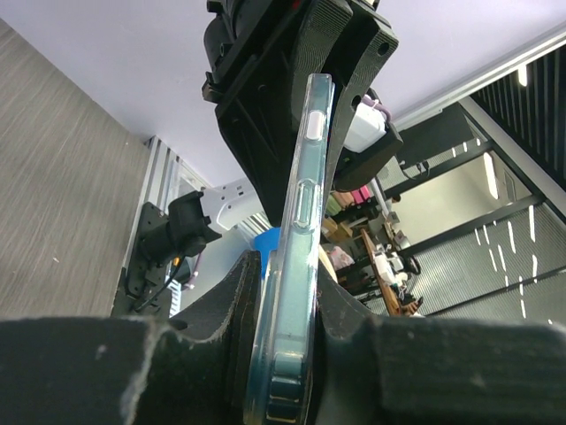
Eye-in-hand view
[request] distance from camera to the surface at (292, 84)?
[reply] About 0.18 metres.
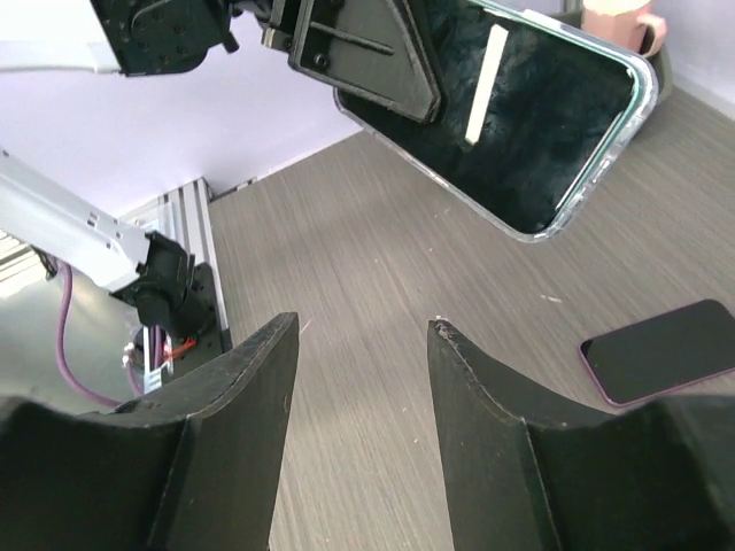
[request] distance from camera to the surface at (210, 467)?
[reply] About 0.07 metres.
